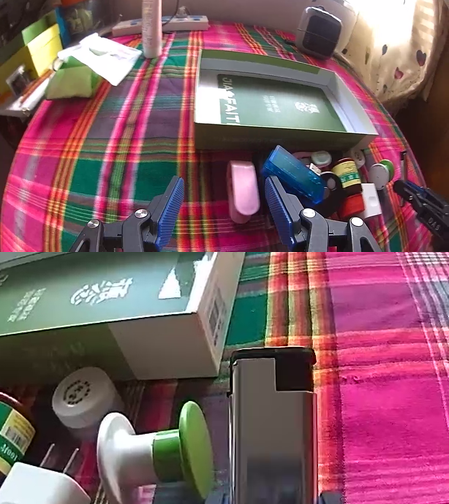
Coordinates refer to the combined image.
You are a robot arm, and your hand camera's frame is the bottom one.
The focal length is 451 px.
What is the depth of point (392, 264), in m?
0.223
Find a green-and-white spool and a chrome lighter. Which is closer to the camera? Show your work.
Green-and-white spool: pixel (161, 458), depth ≈ 13.6 cm
Chrome lighter: pixel (273, 480), depth ≈ 10.7 cm
Comparison: 10.7 < 13.6
Closer to the camera: chrome lighter
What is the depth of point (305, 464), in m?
0.108
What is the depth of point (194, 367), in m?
0.185
